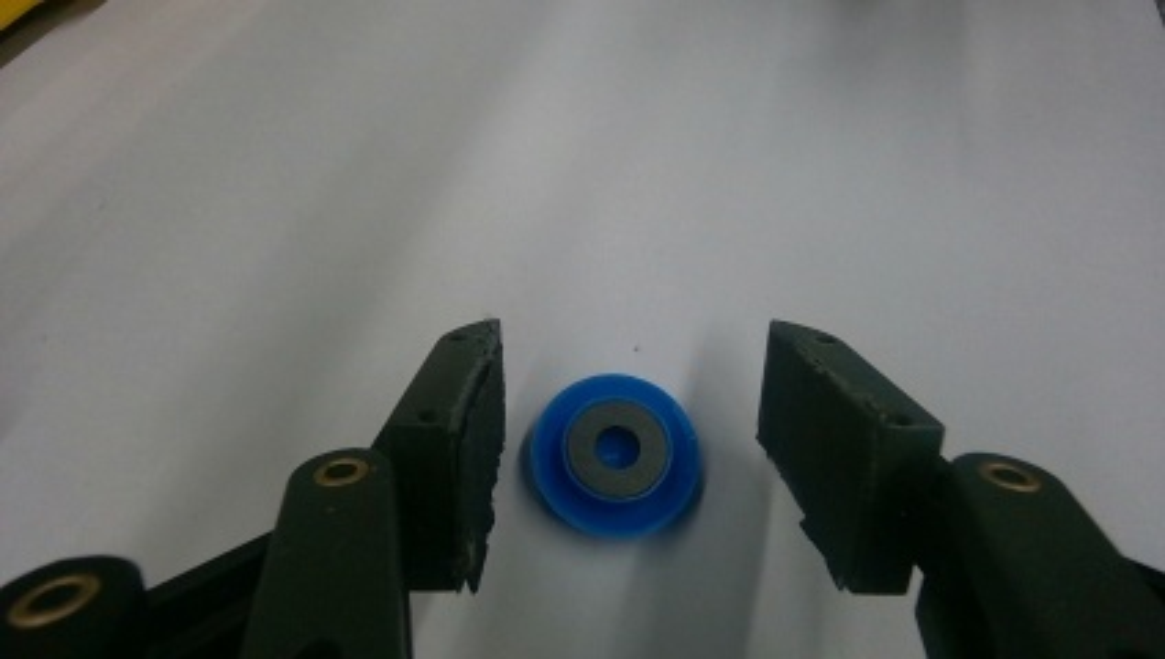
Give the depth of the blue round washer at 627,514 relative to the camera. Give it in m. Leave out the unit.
0.102
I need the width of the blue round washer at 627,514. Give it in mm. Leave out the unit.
30
